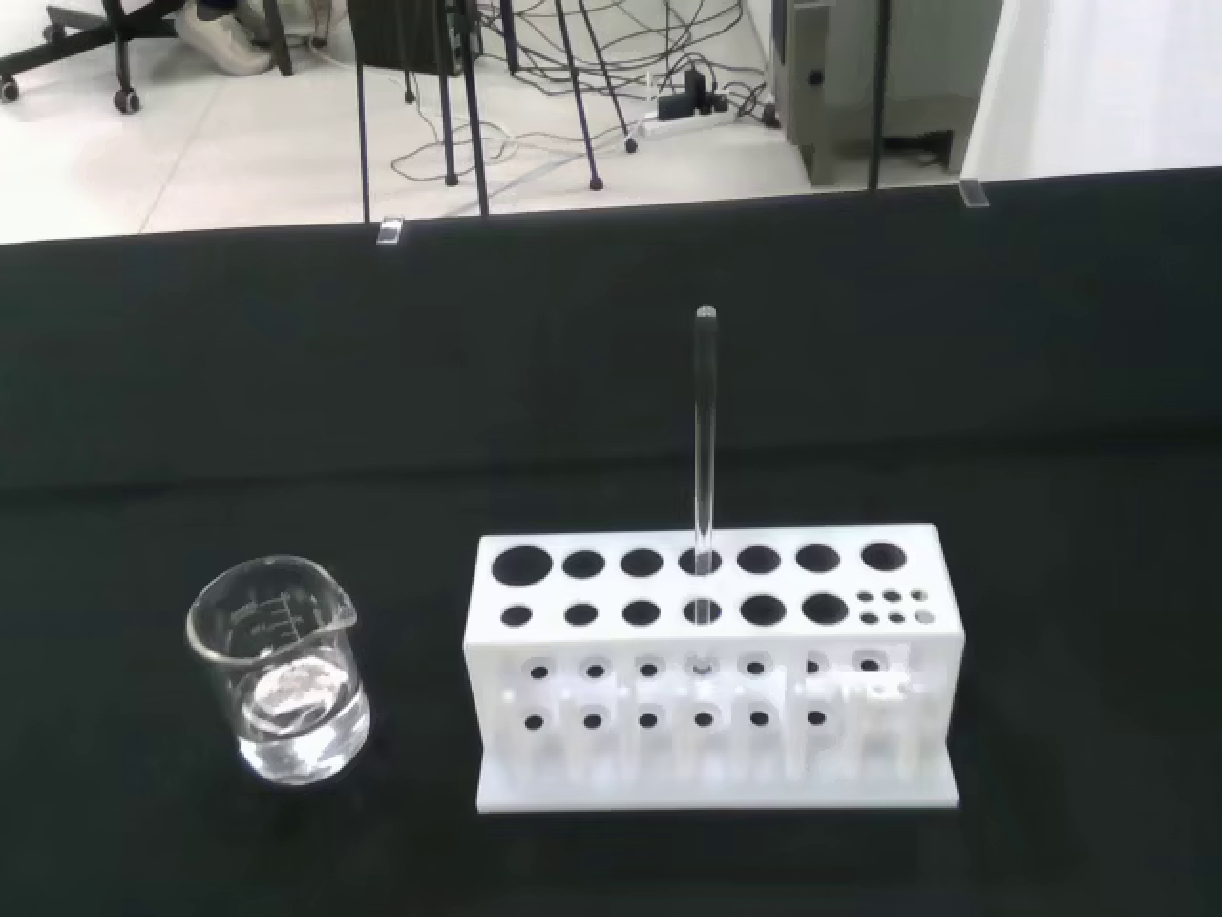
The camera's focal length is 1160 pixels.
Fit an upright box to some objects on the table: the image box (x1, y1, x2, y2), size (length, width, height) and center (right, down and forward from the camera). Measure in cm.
- white test tube rack: [464, 525, 964, 812], [22.4, 9.7, 8.9], [4.8, 10.3, 57.1] cm
- glass beaker: [185, 556, 370, 785], [7.2, 6.8, 9.5], [-16.0, 10.7, 58.1] cm

